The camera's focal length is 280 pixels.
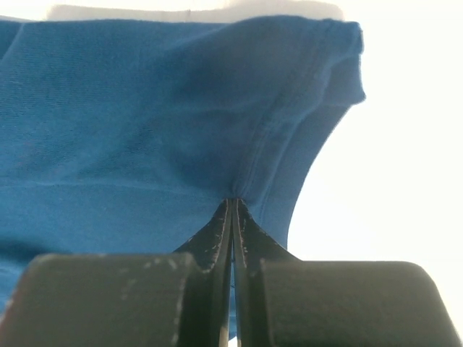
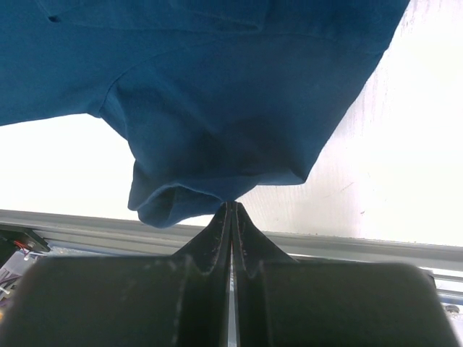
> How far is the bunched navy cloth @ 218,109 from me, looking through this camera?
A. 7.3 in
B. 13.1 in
A. 7.3 in
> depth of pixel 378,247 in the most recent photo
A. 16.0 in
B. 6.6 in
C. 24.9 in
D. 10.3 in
D. 10.3 in
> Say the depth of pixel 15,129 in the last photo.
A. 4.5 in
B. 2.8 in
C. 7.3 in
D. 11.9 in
D. 11.9 in
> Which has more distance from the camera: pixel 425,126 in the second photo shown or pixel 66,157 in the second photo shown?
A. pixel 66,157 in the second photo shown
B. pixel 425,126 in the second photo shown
A. pixel 66,157 in the second photo shown
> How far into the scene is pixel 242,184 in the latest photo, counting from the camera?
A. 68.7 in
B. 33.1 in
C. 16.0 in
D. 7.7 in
D. 7.7 in
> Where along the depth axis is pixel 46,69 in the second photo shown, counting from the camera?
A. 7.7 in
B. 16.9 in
A. 7.7 in
